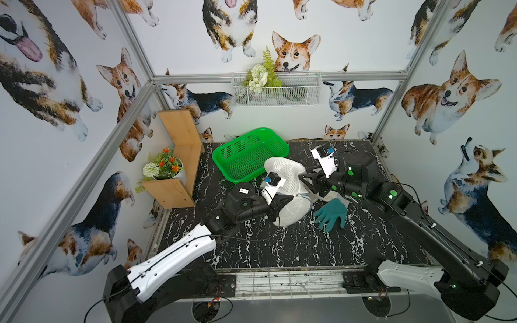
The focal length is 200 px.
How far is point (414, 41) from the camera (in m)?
0.859
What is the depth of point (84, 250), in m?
0.592
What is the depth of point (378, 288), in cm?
68.2
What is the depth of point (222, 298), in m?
0.726
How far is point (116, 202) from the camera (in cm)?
71.7
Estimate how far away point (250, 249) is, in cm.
84.3
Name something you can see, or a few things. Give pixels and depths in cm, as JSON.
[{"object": "potted flower plant", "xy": [166, 165], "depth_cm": 84.0}, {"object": "wooden shelf", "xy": [170, 193], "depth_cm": 85.3}, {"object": "white flower fern bouquet", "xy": [259, 77], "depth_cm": 81.0}, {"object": "green rubber glove", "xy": [334, 208], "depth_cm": 94.5}]
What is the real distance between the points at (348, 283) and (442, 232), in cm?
45.0
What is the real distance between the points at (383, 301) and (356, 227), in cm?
27.0
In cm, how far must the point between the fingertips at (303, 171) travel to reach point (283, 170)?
6.8
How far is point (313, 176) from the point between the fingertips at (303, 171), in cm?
9.0
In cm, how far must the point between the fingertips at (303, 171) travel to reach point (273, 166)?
10.1
